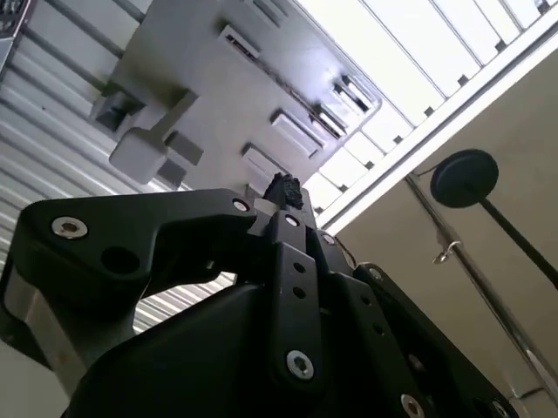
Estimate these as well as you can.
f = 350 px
[INFO] the spot at x=240, y=319 range from camera (cm): 7.5
[INFO] distant one of the spot at x=120, y=401, the spot at x=110, y=127: spot at x=110, y=127
[INFO] depth of the spot at x=77, y=252 (cm): 6.5
[INFO] estimated depth of the spot at x=416, y=130 (cm): 35.8
